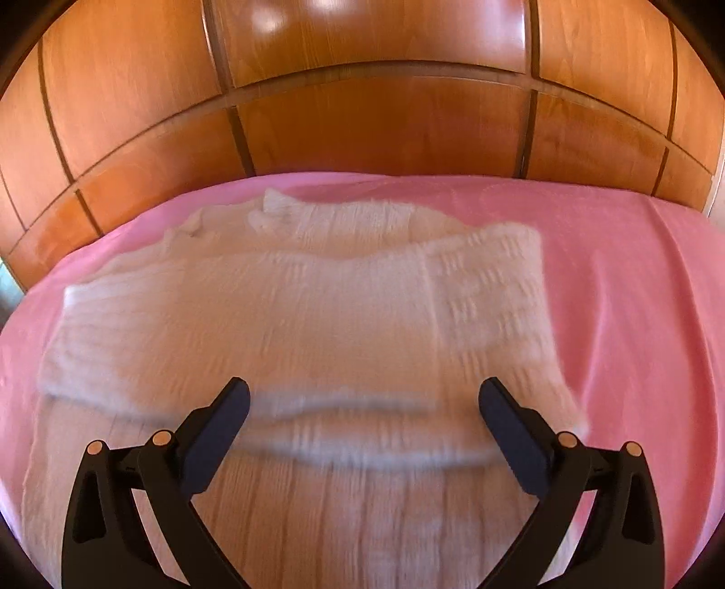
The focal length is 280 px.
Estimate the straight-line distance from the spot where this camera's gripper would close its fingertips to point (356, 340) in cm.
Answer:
1.8

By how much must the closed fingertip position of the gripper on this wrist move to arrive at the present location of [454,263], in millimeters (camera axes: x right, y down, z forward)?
(52, -57, 20)

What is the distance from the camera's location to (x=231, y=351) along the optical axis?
0.434ft

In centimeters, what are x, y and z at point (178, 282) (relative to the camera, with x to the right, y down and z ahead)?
(-12.8, -1.2, 16.7)

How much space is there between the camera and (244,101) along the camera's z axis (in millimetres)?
258

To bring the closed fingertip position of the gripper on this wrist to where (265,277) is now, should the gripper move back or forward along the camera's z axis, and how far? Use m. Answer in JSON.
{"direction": "forward", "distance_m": 0.028}

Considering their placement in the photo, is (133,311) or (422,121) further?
(422,121)

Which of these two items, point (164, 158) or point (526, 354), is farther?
point (164, 158)

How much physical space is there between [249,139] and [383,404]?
35.3 centimetres

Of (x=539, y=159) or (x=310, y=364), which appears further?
(x=539, y=159)

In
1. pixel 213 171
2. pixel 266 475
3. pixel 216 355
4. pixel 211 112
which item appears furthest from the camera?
pixel 213 171

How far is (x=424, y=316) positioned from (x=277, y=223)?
0.461 feet

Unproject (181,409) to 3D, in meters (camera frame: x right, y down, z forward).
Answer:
(-0.091, 0.056, 0.112)

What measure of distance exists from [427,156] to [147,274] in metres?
0.342

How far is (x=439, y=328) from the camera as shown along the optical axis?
0.426 ft

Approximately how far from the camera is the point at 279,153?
321 mm

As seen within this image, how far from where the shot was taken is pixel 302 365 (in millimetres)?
124

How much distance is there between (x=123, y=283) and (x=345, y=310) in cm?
20.4

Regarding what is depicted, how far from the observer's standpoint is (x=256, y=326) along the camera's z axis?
0.140 m

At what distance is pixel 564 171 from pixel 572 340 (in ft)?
1.085

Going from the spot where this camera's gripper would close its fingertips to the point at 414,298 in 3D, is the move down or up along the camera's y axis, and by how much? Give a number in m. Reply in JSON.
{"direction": "up", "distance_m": 0.037}

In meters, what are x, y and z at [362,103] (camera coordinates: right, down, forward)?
(0.004, -0.235, 0.273)

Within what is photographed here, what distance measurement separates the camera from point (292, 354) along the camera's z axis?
0.128 meters

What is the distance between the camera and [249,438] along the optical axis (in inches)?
4.17

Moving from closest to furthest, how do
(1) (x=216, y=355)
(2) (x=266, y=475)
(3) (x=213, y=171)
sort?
(2) (x=266, y=475), (1) (x=216, y=355), (3) (x=213, y=171)

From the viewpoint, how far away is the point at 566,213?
224mm

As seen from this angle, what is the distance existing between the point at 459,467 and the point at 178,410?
13.5 cm
